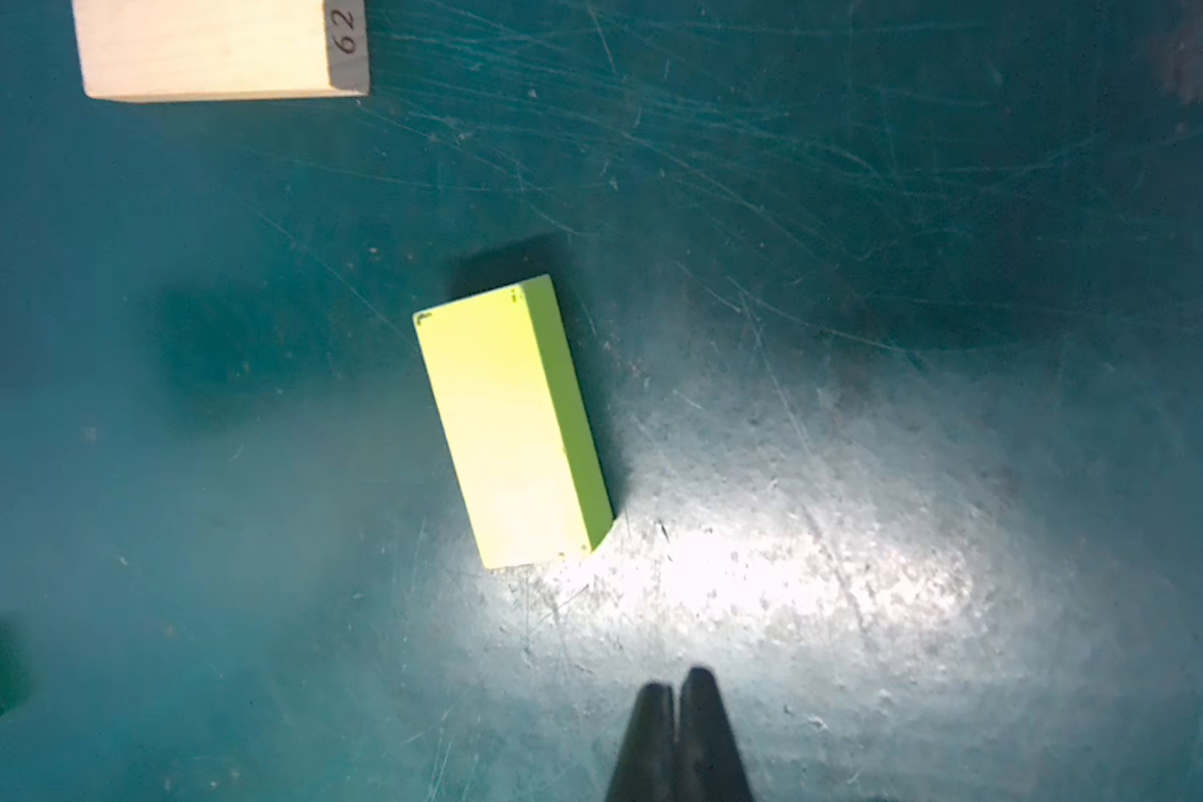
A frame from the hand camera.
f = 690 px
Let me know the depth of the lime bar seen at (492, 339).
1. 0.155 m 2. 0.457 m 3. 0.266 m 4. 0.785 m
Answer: 1
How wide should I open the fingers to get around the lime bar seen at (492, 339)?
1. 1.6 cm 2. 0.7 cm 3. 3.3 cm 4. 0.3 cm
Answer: 3
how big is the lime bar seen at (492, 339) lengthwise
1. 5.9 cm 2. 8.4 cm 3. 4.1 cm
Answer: 1
